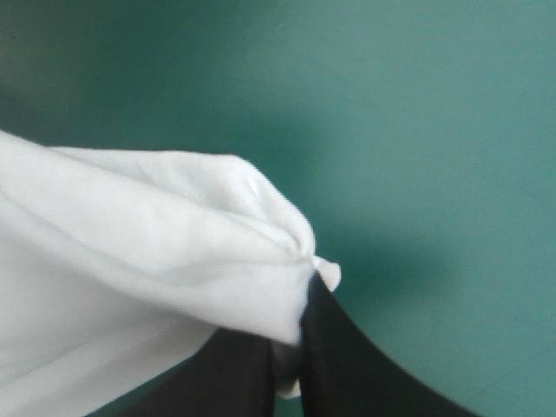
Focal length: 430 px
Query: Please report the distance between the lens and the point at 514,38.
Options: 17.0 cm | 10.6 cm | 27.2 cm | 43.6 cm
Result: 10.6 cm
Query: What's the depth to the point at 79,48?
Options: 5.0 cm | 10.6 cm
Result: 10.6 cm
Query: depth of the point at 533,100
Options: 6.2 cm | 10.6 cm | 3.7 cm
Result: 10.6 cm
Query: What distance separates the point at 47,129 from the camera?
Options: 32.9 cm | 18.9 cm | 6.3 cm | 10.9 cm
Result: 10.9 cm
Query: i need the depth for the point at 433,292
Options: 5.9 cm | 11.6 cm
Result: 11.6 cm
